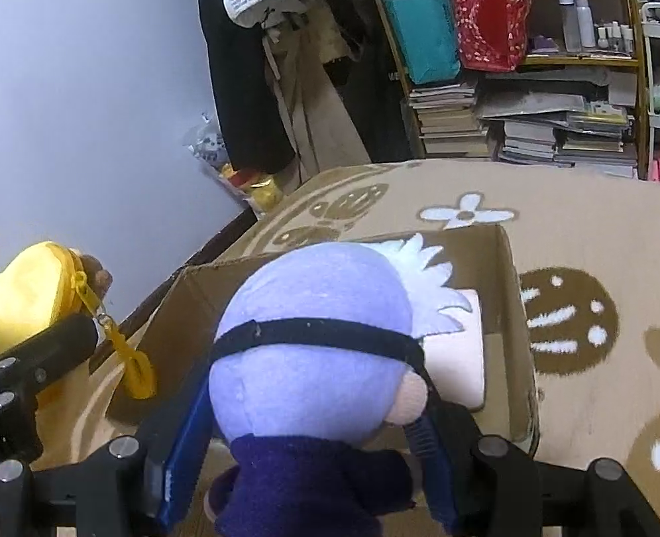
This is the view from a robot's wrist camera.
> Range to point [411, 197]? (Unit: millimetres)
508 mm
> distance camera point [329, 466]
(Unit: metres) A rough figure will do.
0.08 m
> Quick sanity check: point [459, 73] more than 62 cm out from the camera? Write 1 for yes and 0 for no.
1
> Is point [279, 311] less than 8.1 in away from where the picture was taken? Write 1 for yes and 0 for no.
1
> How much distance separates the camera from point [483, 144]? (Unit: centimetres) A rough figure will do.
107 cm
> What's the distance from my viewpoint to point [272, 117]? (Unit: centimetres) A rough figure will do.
109 cm
